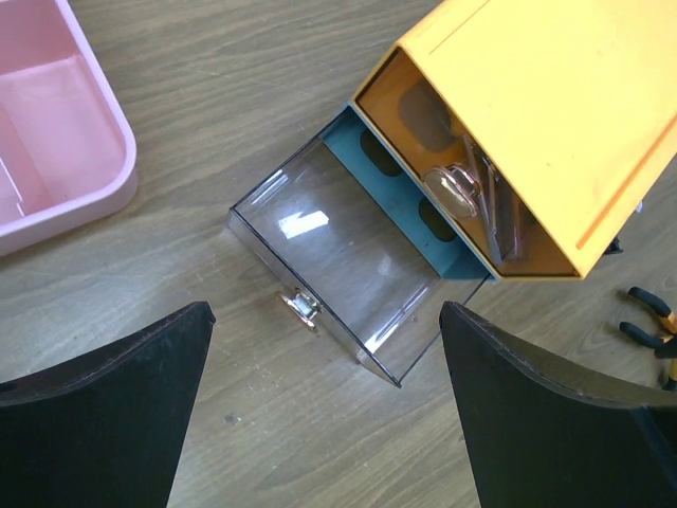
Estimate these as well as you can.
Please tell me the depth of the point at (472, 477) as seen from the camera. Somewhere near 0.367 m.
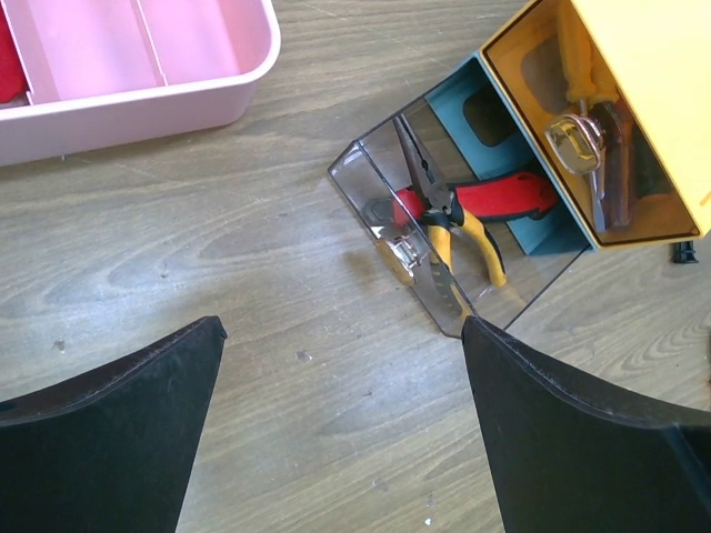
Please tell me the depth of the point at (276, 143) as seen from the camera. Somewhere near 0.313 m.
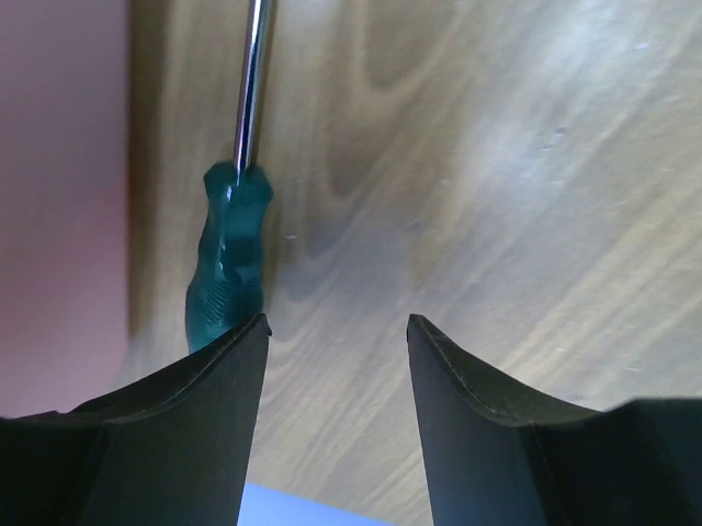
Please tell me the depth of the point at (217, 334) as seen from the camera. Somewhere near 0.149 m.
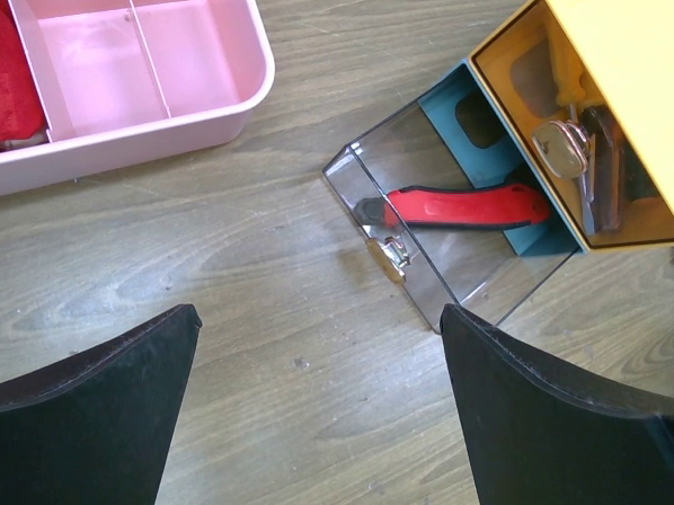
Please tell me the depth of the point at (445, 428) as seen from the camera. Somewhere near 0.354 m.
